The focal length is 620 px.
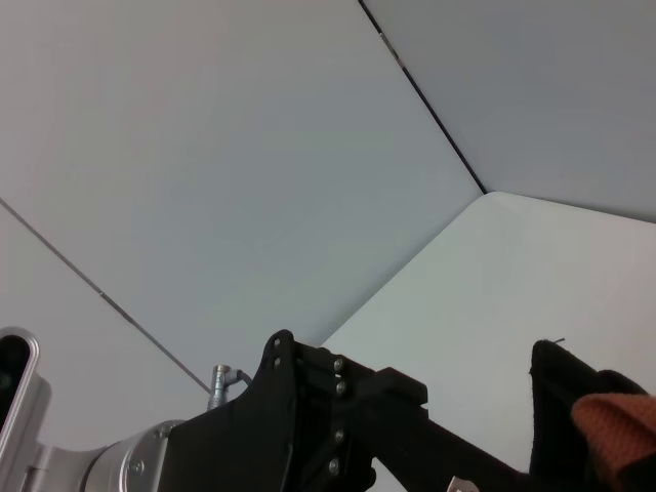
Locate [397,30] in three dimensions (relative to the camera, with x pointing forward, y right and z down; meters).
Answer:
(0.633, 0.063, -0.221)

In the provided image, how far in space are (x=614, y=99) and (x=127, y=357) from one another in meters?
0.512

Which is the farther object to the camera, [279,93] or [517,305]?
[279,93]

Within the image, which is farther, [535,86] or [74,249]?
[74,249]

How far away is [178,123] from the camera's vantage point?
60.9cm

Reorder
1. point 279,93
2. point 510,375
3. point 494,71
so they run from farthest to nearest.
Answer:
point 279,93 → point 494,71 → point 510,375

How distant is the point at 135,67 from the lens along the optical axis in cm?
58.3

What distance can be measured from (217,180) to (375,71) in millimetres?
204

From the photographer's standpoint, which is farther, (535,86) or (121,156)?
(121,156)

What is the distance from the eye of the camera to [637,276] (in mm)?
486

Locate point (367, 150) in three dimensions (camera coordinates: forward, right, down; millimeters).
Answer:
(680, 36, -107)

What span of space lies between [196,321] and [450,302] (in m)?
0.269

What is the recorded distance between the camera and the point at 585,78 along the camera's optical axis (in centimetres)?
47.2

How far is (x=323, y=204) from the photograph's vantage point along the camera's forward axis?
2.230ft

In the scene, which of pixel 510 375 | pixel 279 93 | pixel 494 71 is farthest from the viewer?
pixel 279 93

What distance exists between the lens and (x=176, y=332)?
661 mm

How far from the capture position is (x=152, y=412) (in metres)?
0.673

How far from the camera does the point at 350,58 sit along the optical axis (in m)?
0.648

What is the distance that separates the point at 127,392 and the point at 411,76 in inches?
17.82

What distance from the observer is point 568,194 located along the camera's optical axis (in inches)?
23.79

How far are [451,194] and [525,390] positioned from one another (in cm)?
30.9

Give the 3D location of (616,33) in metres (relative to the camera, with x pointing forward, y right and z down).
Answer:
(0.418, 0.188, -0.143)

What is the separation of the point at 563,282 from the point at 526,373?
9.8 cm
